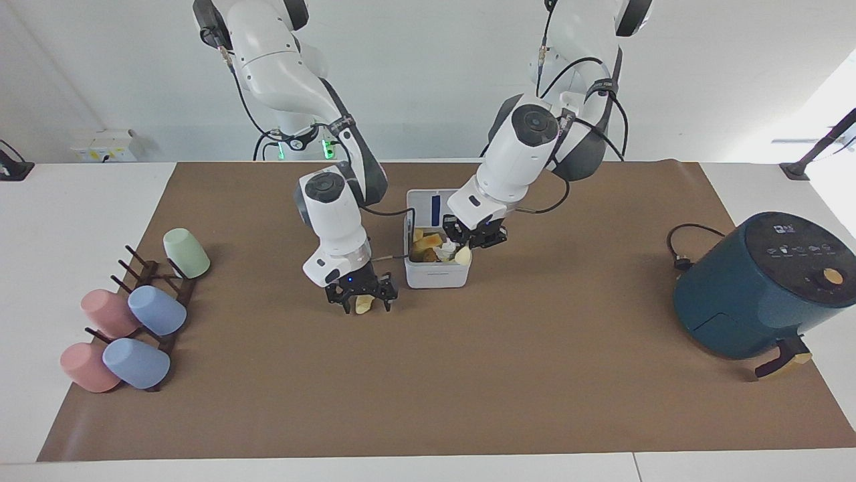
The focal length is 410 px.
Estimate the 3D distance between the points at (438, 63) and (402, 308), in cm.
114.1
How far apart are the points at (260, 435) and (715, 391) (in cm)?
93.3
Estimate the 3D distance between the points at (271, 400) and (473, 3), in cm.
143.2
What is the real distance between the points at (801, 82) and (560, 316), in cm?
182.0
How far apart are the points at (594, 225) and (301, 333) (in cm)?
79.4
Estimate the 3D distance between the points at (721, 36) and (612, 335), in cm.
144.2
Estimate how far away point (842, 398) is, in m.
0.87
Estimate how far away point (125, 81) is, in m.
1.67
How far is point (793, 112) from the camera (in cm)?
194.1
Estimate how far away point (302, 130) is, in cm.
123.9
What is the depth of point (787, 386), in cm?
87.8
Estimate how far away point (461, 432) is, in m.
0.80
